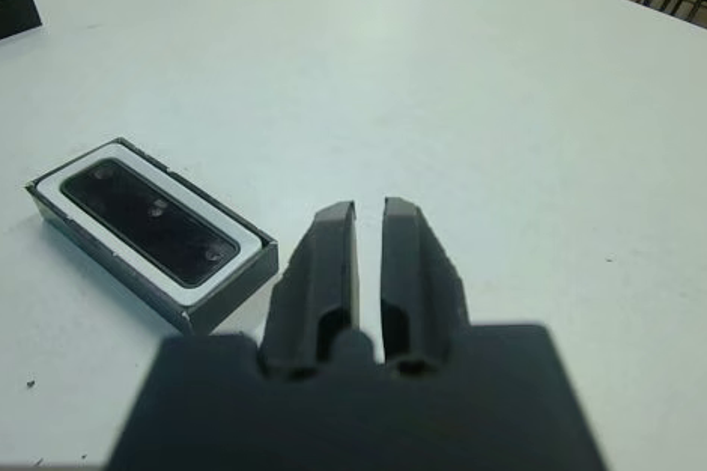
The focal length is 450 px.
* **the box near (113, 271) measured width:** 5 cm.
